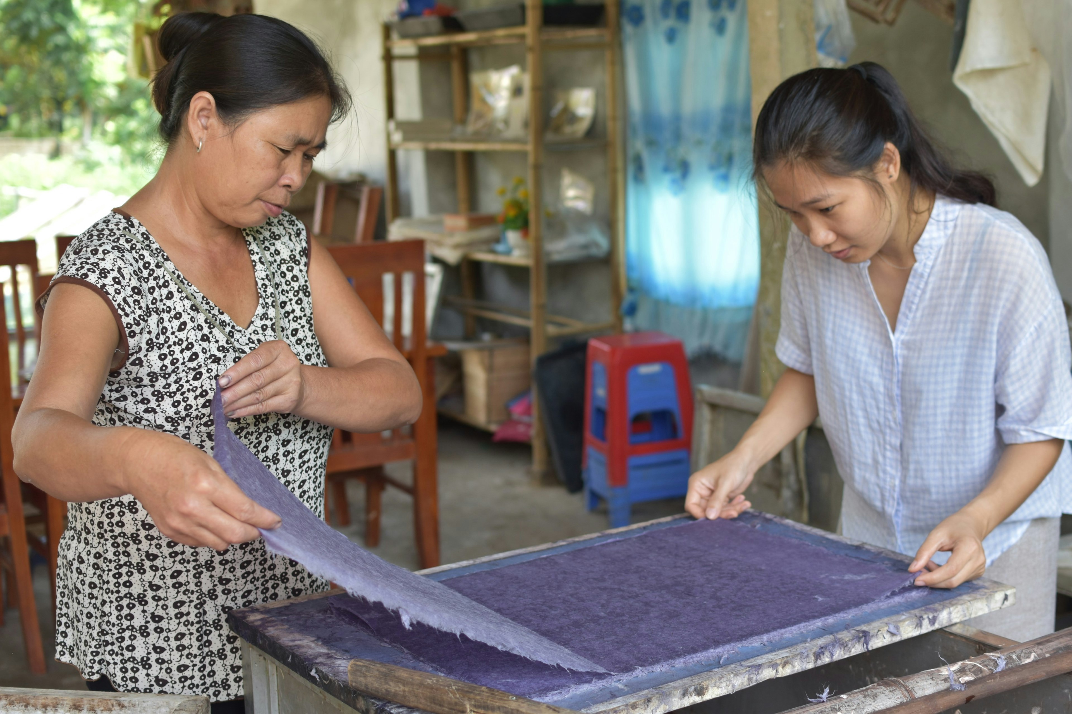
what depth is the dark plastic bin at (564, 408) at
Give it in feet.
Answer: 15.4 feet from the camera.
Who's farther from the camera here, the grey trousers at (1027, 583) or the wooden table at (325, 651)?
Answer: The grey trousers sits farther back.
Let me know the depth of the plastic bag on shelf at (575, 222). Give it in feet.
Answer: About 15.9 feet from the camera.
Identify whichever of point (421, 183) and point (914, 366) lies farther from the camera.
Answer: Probably point (421, 183).
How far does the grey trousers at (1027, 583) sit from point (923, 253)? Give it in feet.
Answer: About 1.8 feet.
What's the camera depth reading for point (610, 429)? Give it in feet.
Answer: 14.2 feet, roughly.
